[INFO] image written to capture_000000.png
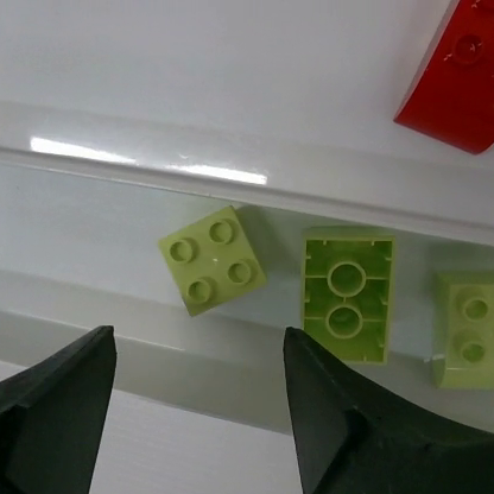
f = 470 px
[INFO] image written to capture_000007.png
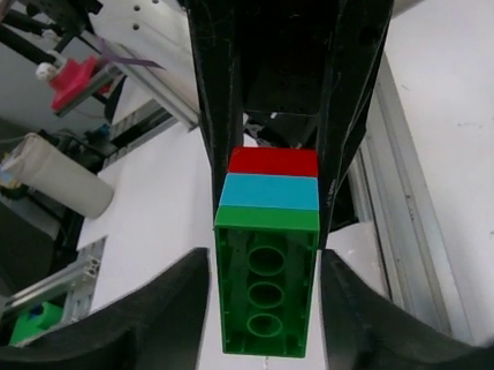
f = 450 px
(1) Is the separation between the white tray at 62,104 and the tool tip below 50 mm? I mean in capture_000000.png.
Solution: No
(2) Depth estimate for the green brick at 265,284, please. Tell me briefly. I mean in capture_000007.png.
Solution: In camera coordinates, the green brick at 265,284 has a depth of 151 mm.
